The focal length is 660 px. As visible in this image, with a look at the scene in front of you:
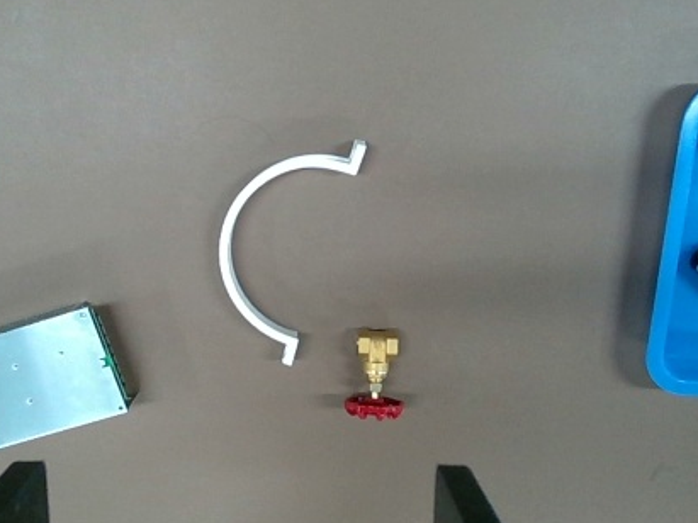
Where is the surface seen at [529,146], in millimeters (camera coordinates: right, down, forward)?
(149, -96, 567)

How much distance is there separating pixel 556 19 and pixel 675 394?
34.9 cm

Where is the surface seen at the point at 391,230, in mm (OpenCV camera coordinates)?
(35, -27, 573)

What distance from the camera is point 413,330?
0.59 metres

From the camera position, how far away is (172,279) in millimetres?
567

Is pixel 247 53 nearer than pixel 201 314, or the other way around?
pixel 247 53

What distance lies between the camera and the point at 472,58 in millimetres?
548

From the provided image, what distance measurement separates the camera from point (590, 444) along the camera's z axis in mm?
629

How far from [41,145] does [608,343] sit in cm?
52.5

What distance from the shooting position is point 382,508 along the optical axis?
2.062 ft

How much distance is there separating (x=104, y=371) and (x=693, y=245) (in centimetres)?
51.6

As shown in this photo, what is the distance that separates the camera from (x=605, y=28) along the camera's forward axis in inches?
21.70

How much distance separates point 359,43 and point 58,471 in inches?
18.67

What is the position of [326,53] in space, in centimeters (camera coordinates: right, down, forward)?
(-1.9, -17.1, 53.8)

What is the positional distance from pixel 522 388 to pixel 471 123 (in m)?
0.24

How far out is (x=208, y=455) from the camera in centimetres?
60.5

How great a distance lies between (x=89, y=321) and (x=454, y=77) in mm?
365

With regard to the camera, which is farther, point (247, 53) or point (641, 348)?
point (641, 348)

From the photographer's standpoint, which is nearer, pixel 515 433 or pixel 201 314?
pixel 201 314

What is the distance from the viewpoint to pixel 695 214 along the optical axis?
58.9 cm

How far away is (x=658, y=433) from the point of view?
632mm
